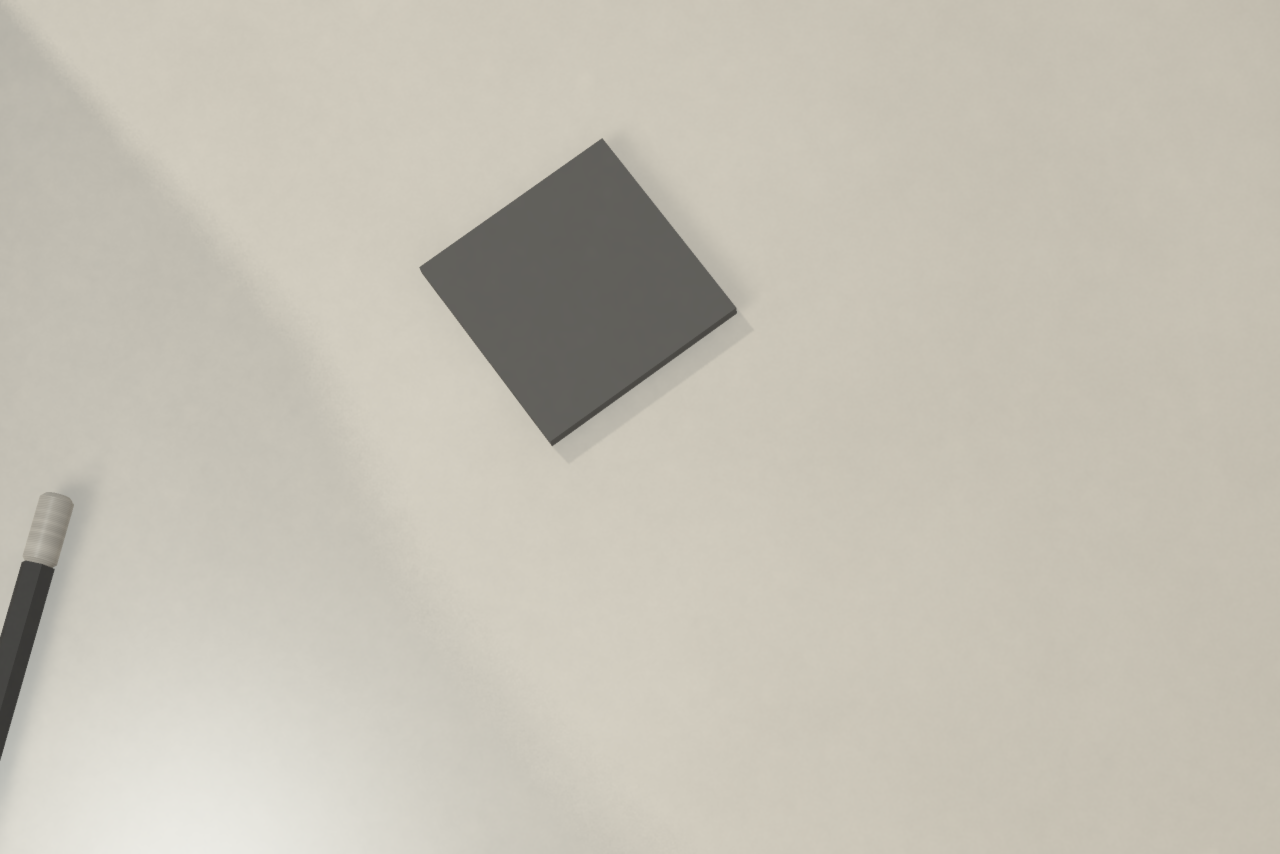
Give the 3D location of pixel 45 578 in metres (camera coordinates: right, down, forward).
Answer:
(-0.119, 0.030, 0.520)

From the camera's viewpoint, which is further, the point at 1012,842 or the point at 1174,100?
the point at 1174,100

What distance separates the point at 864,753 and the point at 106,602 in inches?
6.11

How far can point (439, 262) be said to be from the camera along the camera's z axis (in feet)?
1.752

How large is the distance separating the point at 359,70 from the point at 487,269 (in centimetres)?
5.5

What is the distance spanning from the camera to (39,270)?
544mm

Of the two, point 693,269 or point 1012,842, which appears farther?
point 693,269

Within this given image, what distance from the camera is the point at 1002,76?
1.773 ft

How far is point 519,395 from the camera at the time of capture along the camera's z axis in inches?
20.67

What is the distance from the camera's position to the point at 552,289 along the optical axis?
1.741 feet

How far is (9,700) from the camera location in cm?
51.4

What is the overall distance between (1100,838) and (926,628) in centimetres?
5.2

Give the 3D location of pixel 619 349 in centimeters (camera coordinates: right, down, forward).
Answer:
(-0.4, -1.6, 52.6)

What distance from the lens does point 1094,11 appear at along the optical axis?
54.3 cm

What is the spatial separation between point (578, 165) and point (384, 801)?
0.136 metres

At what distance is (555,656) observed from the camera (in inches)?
20.23
